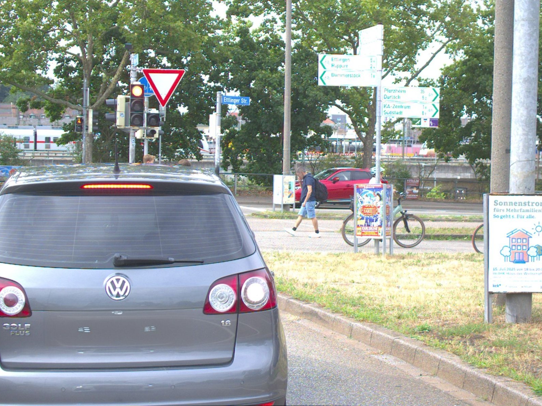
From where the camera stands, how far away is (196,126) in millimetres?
47820

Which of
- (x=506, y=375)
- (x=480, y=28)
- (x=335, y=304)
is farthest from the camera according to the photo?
(x=480, y=28)

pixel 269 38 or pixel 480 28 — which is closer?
pixel 480 28

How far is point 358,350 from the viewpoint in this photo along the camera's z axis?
9974mm

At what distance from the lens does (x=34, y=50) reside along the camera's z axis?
42244 millimetres

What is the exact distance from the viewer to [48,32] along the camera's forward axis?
143 ft

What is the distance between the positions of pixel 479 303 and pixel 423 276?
3.57 metres

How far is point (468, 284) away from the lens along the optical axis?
48.2 ft

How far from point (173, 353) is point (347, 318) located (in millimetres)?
5743

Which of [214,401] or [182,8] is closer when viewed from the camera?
[214,401]

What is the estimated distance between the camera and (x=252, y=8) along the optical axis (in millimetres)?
45544

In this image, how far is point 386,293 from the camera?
12950 mm

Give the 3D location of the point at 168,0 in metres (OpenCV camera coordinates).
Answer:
(-3.72, -7.31, 42.09)

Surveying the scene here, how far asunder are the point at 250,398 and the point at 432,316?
18.9 feet

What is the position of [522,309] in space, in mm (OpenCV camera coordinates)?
(2223, 930, 10274)

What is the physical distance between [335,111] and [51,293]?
141 feet

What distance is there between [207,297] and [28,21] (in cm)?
3878

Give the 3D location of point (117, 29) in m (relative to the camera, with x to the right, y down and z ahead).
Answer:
(-5.56, -6.22, 41.82)

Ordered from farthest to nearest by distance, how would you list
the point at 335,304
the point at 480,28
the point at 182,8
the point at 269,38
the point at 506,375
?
the point at 269,38
the point at 480,28
the point at 182,8
the point at 335,304
the point at 506,375

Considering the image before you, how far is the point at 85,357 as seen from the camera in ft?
17.5

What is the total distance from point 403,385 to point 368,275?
286 inches

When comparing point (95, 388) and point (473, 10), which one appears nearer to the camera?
point (95, 388)

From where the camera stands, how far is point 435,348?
29.9 ft
